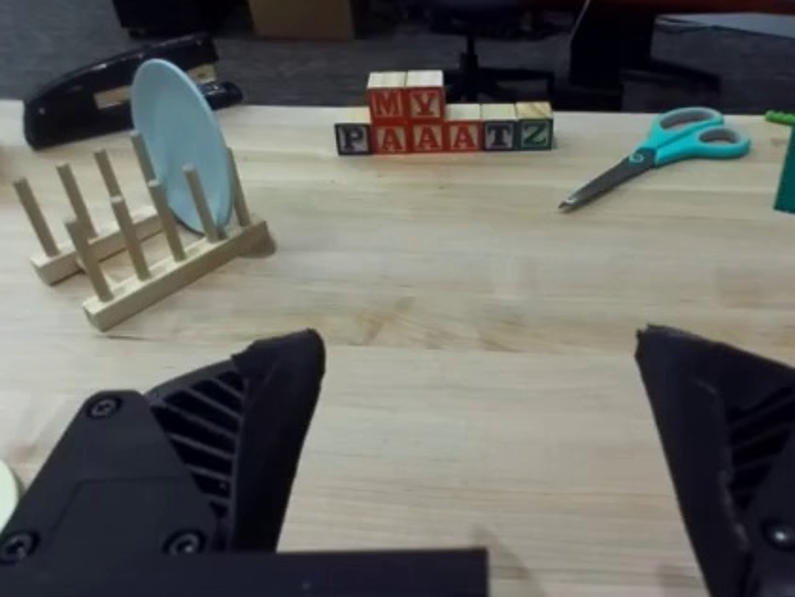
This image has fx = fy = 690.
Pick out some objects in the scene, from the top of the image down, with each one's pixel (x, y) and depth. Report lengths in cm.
- wooden letter block: [386, 89]; 54.1 cm
- wooden letter block: [425, 97]; 54.6 cm
- black stapler: [91, 101]; 59.7 cm
- colorful lego model: [405, 112]; 55.4 cm
- wooden letter block: [535, 118]; 56.3 cm
- wooden letter block: [463, 121]; 56.2 cm
- wooden letter block: [499, 121]; 56.4 cm
- light blue plate: [178, 127]; 44.5 cm
- teal scissors: [682, 133]; 57.5 cm
- wooden letter block: [352, 133]; 56.5 cm
- wooden letter block: [425, 136]; 57.0 cm
- wooden letter block: [388, 138]; 56.8 cm

